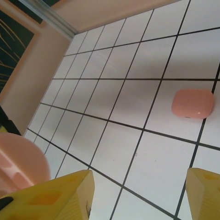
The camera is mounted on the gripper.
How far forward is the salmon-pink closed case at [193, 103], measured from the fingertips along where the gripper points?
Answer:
6.5 inches
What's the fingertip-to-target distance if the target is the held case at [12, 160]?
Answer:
2.4 inches
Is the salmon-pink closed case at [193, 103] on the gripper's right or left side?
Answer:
right
